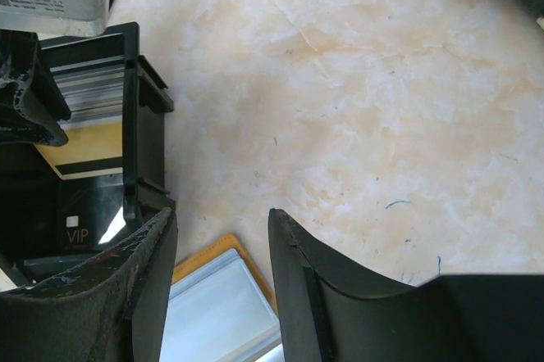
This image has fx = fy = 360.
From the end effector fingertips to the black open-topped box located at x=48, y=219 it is 0.21 metres.
